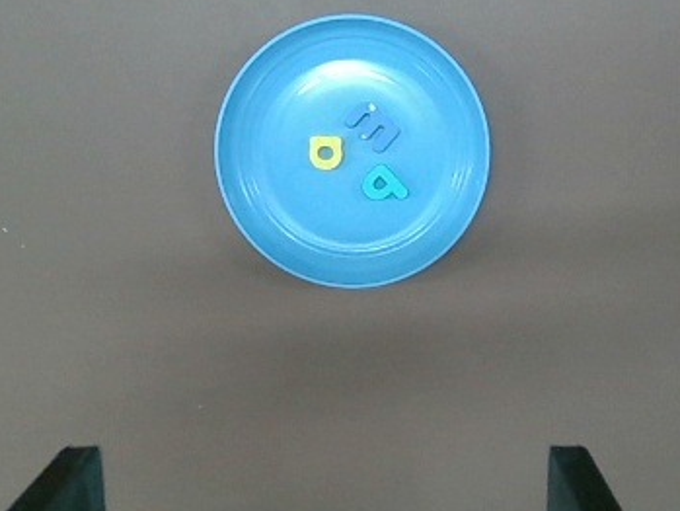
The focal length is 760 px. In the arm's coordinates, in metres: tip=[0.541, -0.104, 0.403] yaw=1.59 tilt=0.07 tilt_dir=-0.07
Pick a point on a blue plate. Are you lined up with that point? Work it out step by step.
Blue plate: at (351, 139)
Where the gripper would land: (366, 176)
Gap right in the image ≈ -0.010 m
Gap up in the image ≈ 0.027 m
Image right, in the arm's axes = (cos(yaw), sin(yaw)) = (cos(1.59), sin(1.59)) = (-0.019, 1.000)
Image up, in the arm's axes = (-sin(yaw), cos(yaw)) = (-1.000, -0.019)
Move = gap right · image right + gap up · image up = -0.010 · (-0.019, 1.000) + 0.027 · (-1.000, -0.019) = (-0.027, -0.011) m
Target = tip + move = (0.541, -0.104) + (-0.027, -0.011) = (0.514, -0.115) m
Distance to move = √((-0.027)² + (-0.011)²) = 0.029 m
Lined up (within 0.02 m)? 0.029 ≥ 0.02, so no
